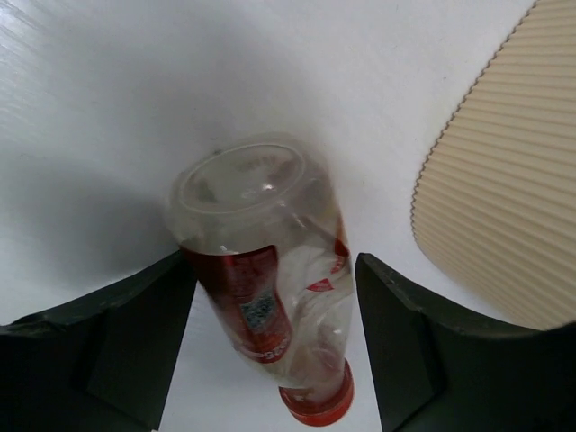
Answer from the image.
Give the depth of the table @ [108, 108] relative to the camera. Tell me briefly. Approximately 4.5 inches.
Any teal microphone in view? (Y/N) N
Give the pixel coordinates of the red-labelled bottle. [270, 225]
